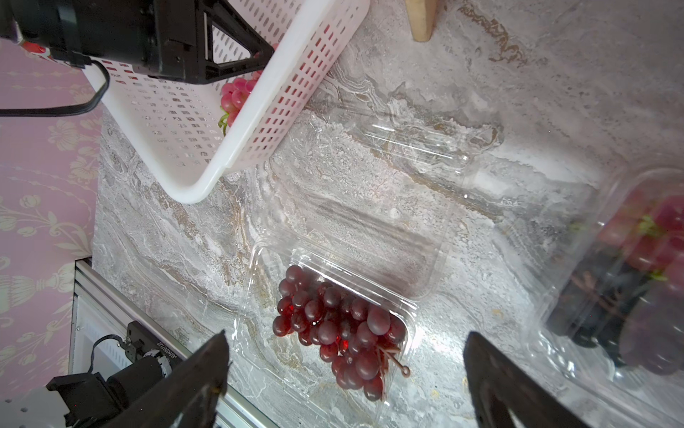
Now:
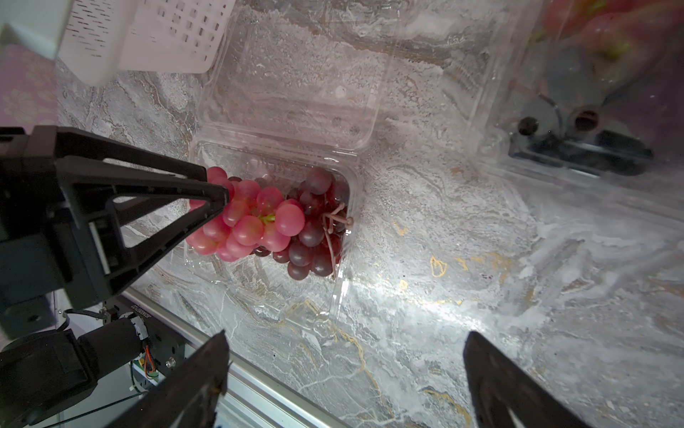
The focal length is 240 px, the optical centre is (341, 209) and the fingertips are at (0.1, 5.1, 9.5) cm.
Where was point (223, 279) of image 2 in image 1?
[255, 342]
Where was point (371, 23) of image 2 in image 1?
[431, 164]
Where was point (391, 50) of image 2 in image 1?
[448, 192]
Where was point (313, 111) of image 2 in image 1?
[366, 222]
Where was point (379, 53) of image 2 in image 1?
[436, 192]
